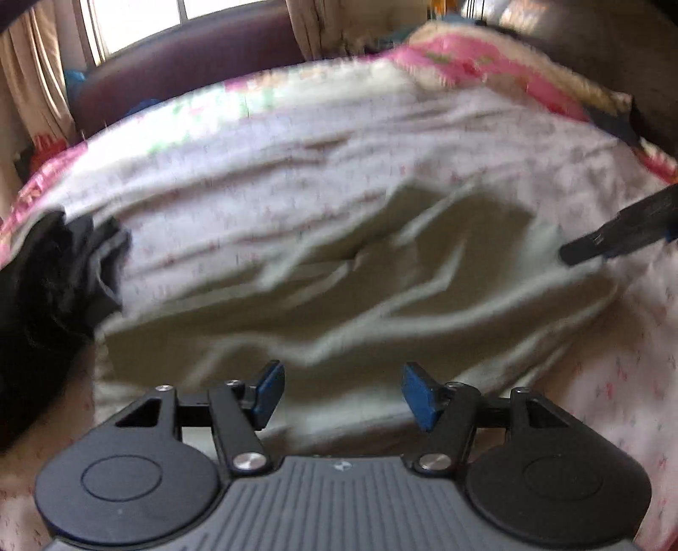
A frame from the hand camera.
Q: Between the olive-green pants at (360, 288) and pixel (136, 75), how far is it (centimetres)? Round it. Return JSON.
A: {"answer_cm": 222}
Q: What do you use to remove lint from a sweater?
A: A lint roller
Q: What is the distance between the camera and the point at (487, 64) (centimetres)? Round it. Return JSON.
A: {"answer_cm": 61}
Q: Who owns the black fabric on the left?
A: The photo can't tell us who owns it.
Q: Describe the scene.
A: A bed with a pale, floral-patterned sheet has a rumpled greenish cloth lying on it and a black bundle of fabric to the left. A dark gripper shows at the bottom, and another dark tool tip reaches in from the right. Behind the bed are a window, a curtain and a colorful pink-patterned cover.
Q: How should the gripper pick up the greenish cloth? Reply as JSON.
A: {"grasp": "pinch a raised fold or a loose edge", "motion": "lift slowly", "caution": "avoid gripping the bedsheet underneath"}
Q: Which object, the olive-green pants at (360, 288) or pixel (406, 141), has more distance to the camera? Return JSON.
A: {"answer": "pixel (406, 141)"}
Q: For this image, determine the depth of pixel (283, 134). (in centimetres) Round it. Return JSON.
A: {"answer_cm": 45}
